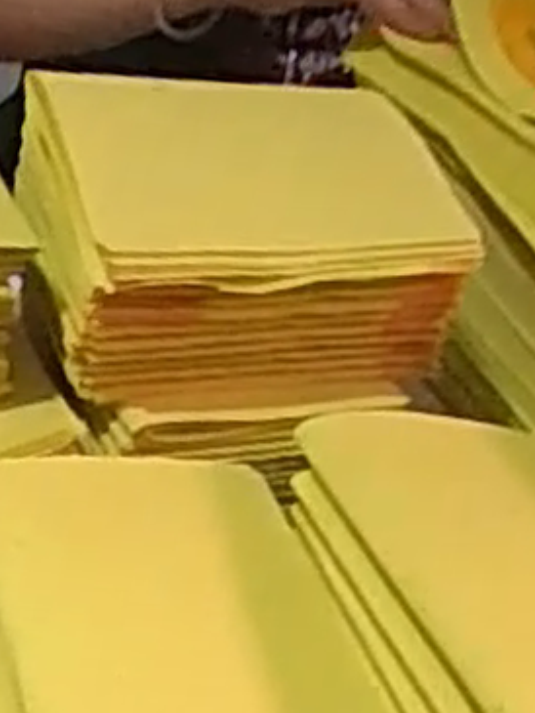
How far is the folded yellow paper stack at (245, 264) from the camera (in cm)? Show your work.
Edges: (34, 258), (481, 258)
True span ≈ 18.1 cm
Span in pixels = 481 - 34 = 447 px
Focal length ≈ 1490 px
Distance from the camera = focal length × true span / span in pixels = 1490 × 18.1 / 447 = 60.3 cm
